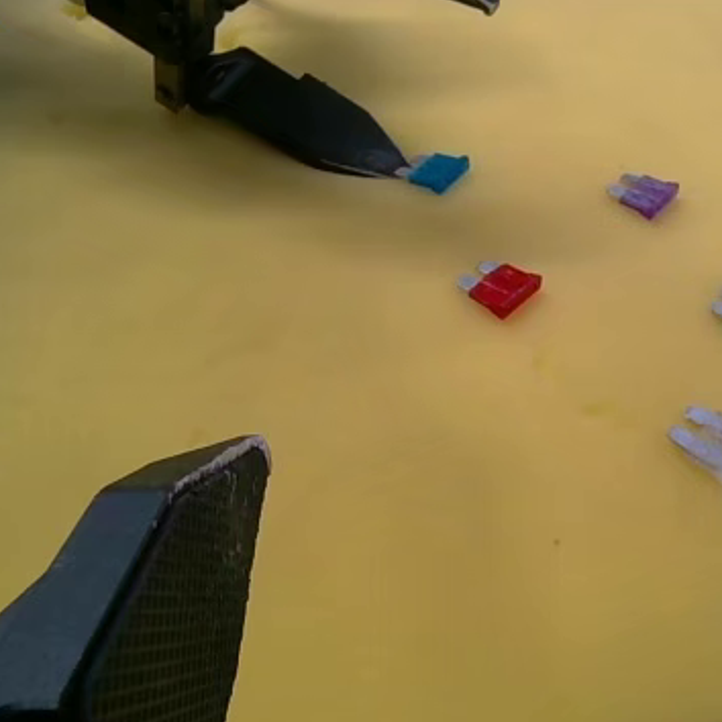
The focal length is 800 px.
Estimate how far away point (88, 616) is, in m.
0.062
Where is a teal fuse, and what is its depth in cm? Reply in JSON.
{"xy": [437, 170], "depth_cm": 24.6}
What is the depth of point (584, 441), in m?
0.186
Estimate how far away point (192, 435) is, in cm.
17.6
